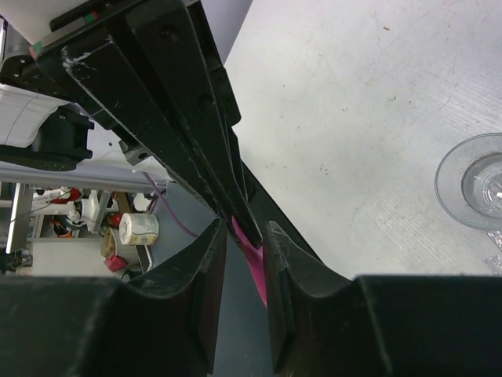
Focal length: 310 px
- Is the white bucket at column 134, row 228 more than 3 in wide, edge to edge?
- yep
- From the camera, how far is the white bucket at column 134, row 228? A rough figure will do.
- roughly 37 in
